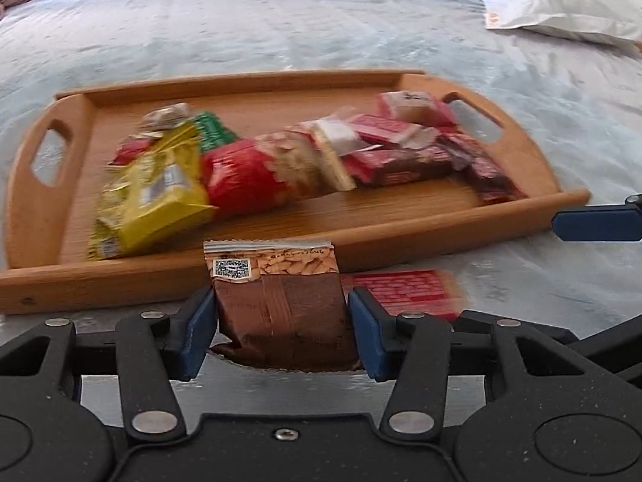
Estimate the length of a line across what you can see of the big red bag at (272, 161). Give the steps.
Physical size ≈ 4.1 cm
Edge pixels: (266, 134), (284, 204)
Apparent size = √((284 - 266)² + (204 - 134)²) = 72 px
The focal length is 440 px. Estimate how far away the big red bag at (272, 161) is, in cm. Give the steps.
Depth = focal length × physical size / apparent size = 440 × 4.1 / 72 = 25.1 cm
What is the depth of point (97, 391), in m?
0.148
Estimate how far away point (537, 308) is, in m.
0.195
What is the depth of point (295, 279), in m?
0.155
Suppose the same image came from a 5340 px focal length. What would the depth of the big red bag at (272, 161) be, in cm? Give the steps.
Depth = focal length × physical size / apparent size = 5340 × 4.1 / 72 = 304.1 cm
